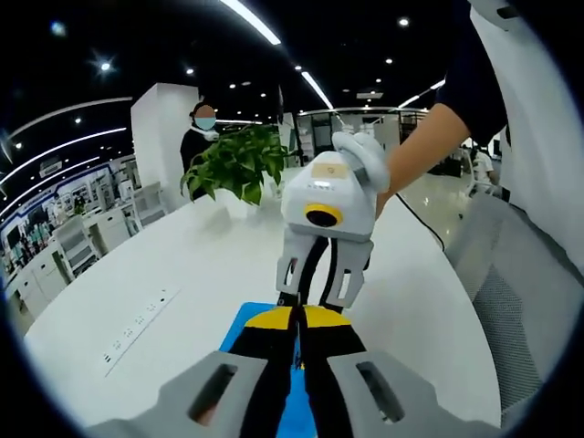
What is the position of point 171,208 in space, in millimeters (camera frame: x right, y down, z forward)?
(-1906, -173, 2496)

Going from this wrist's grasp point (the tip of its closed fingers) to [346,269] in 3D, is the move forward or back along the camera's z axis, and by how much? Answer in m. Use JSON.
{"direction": "forward", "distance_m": 0.045}

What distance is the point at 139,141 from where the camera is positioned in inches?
91.68

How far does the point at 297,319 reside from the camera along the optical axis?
4.29 inches

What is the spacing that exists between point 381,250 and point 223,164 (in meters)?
0.524

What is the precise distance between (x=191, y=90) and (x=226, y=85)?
3.026 ft

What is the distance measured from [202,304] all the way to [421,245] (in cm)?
49.4

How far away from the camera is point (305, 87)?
4.055 metres

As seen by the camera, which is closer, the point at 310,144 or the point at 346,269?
the point at 346,269

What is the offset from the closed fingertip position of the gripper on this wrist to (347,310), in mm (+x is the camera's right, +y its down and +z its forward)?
(76, 83, 154)

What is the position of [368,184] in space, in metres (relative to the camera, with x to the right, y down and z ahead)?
(0.054, -0.026, 0.135)

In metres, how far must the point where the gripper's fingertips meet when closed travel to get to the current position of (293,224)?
0.075

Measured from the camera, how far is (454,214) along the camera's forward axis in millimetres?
2320

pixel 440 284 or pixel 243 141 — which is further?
pixel 243 141

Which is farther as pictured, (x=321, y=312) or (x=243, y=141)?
(x=243, y=141)

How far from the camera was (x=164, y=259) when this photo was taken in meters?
0.472

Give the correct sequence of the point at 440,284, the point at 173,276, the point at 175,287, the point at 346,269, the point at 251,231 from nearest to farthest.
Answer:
the point at 346,269, the point at 440,284, the point at 175,287, the point at 173,276, the point at 251,231

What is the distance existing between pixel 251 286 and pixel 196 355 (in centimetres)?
17.4

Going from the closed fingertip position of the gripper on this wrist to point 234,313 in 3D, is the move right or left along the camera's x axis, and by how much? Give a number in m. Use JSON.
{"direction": "left", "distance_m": 0.109}

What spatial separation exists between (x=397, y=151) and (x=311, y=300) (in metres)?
0.263

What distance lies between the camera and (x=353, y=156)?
13.3cm

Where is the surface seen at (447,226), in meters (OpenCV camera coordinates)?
(2.105, 0.096, 2.074)

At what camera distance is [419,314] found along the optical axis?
0.738 ft

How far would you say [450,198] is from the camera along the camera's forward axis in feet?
9.586

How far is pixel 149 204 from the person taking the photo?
79.53 inches

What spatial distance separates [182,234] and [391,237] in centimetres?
68.9

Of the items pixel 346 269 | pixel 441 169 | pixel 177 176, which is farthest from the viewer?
pixel 441 169
